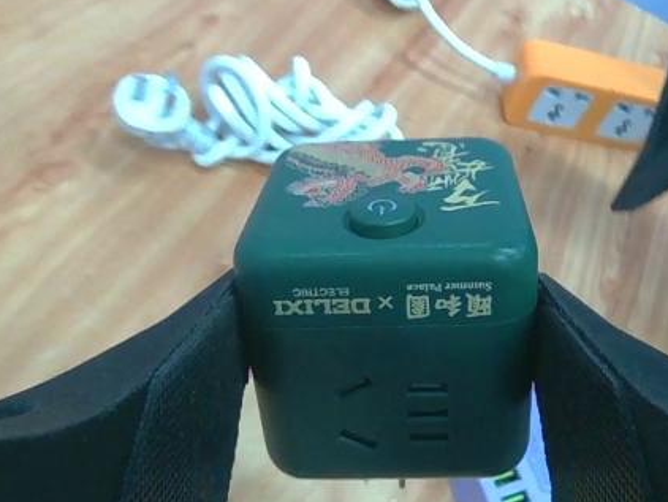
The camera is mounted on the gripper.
(1) Tell me whether the cube at (391, 284) has to head closer to the camera or farther from the camera to reach the orange strip.
Solution: farther
(2) Is the gripper opening of 3 cm wide enough to fit around the cube at (391, 284)? (Y/N)
Solution: N
(3) In the image, does the orange strip appear up or down from the cube at (391, 284)?
Solution: up
(4) Would a person carrying the orange strip over to the cube at (391, 284) have to move it toward the right or the left side of the photo?
Solution: left
